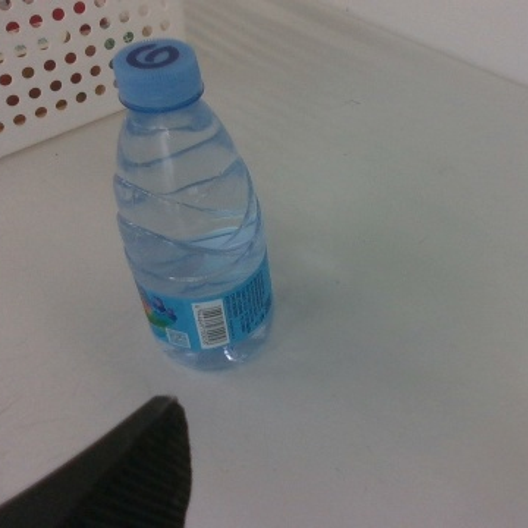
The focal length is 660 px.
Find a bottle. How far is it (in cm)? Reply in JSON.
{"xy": [194, 220], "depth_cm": 28.2}
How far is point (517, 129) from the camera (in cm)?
53.7
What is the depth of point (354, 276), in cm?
40.8
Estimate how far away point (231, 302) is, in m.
0.317
